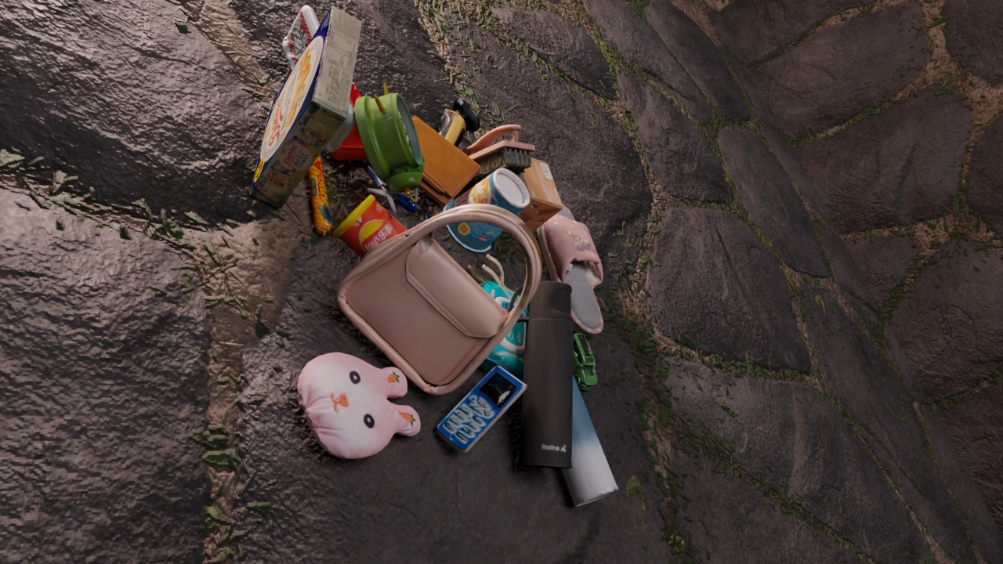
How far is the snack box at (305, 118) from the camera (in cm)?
87.1
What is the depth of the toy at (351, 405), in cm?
79.5
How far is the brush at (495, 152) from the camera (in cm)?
113.9
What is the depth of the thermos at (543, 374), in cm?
95.5
